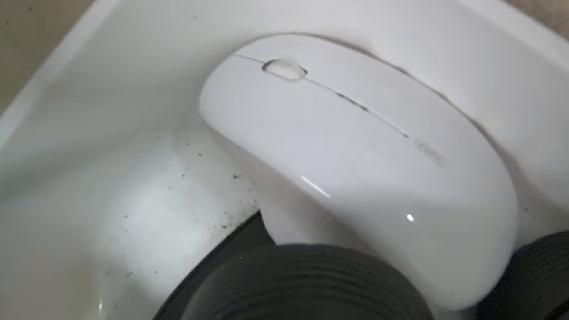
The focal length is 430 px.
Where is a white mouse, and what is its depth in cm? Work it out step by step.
Pixel: (372, 169)
Edge pixels: (200, 99), (517, 227)
Size in pixels = √((517 - 200)² + (227 - 99)²) = 342 px
Actual size ≈ 10.8 cm
Distance from the camera = focal length × actual size / size in pixels = 430 × 10.8 / 342 = 13.6 cm
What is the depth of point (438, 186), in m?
0.131
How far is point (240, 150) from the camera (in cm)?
13.8
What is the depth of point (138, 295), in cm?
16.7
